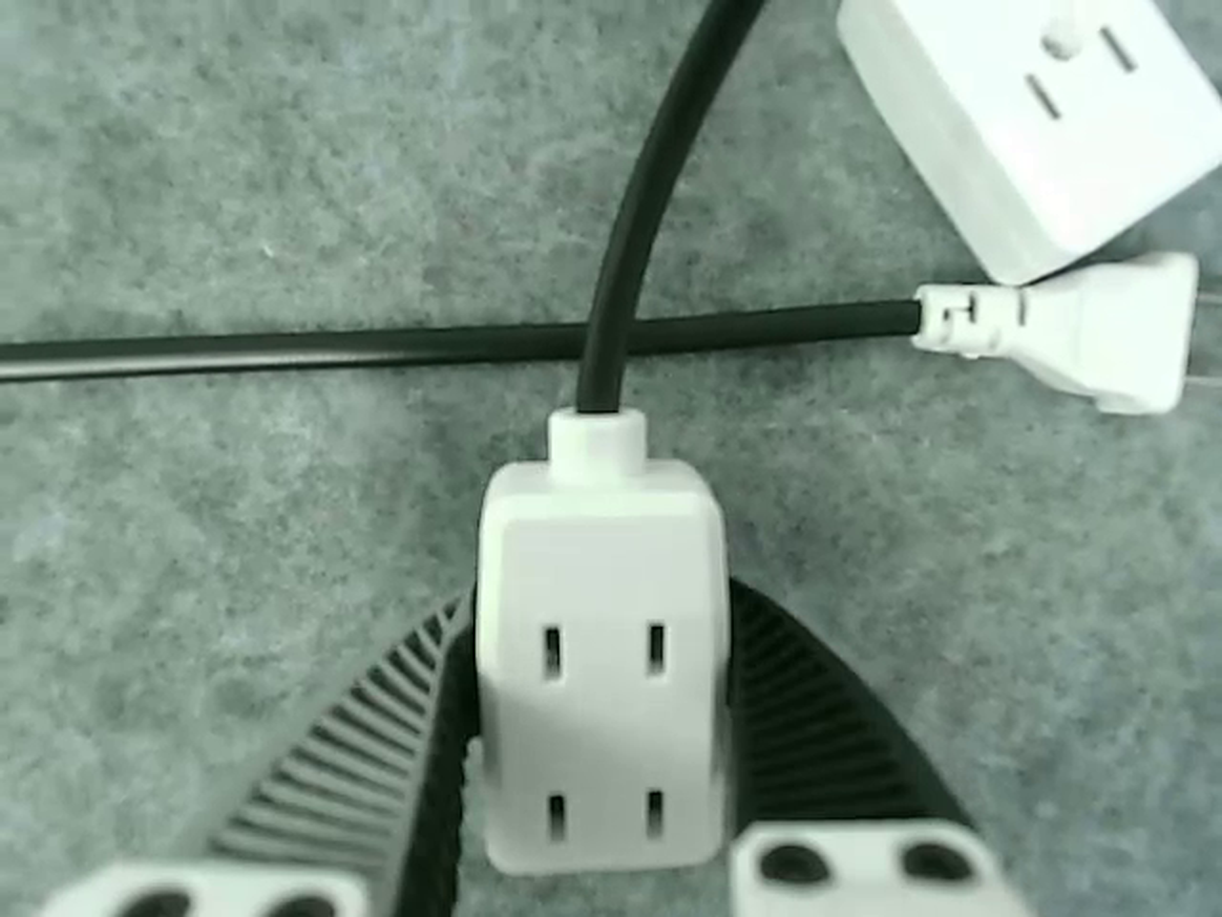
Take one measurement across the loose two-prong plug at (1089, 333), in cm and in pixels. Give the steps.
Real span: about 3.9 cm
Endpoints: (917, 333), (1190, 333)
Span in pixels = 1190 - 917 = 273 px
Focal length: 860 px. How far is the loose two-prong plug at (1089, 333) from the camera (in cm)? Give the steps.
Distance from the camera = focal length * real span / span in pixels = 860 * 3.9 / 273 = 12.3 cm
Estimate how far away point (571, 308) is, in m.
0.128
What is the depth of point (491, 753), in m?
0.104
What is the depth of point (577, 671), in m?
0.101
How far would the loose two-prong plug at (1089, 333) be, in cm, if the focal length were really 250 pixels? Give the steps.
Distance from the camera = focal length * real span / span in pixels = 250 * 3.9 / 273 = 3.6 cm
